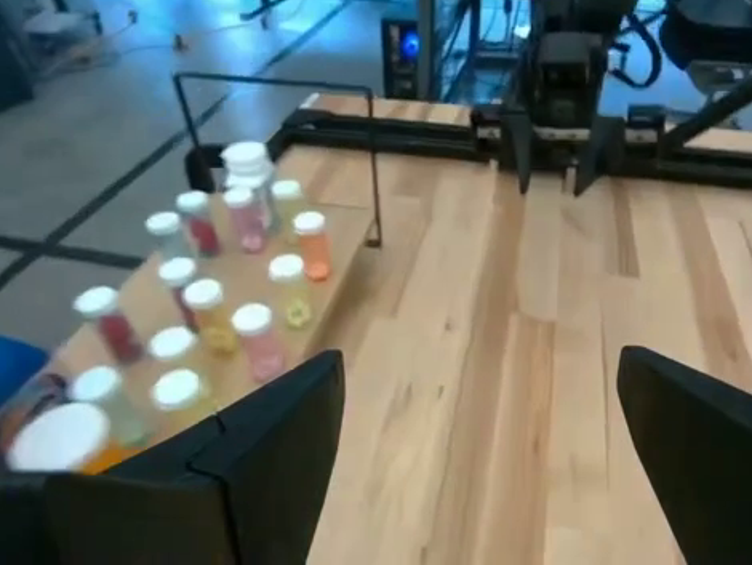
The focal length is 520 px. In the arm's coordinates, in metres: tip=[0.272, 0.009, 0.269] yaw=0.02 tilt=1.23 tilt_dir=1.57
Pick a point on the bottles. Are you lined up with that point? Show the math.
Bottles: pixel (221, 309)
Where the gripper would land if it went straight down: below the image
Error right in the image ≈ -0.164 m
Error up in the image ≈ 0.214 m
Image right, in the arm's axes = (cos(yaw), sin(yaw)) = (cos(0.02), sin(0.02)) = (1.000, 0.020)
Image up, in the arm's axes = (-sin(yaw), cos(yaw)) = (-0.020, 1.000)
Move = error right × image right + error up × image up = -0.164 × (1.000, 0.020) + 0.214 × (-0.020, 1.000) = (-0.168, 0.211) m
New position = tip + move = (0.272, 0.009) + (-0.168, 0.211) = (0.104, 0.220) m
Distance to move = √((-0.168)² + 0.211²) = 0.270 m
Lined up (within 0.02 m)? 0.270 ≥ 0.02, so no
